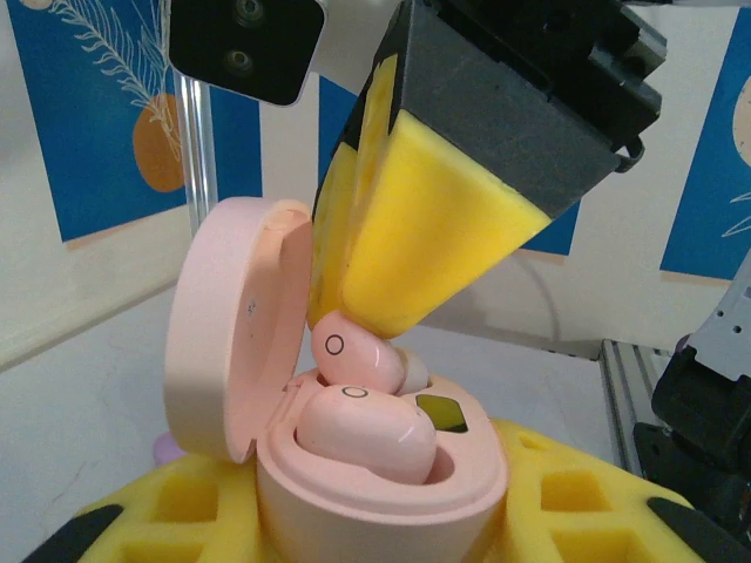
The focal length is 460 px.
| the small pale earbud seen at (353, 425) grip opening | 0.011 m. |
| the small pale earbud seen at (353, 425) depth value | 0.067 m. |
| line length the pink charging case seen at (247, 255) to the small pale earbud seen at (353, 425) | 0.029 m. |
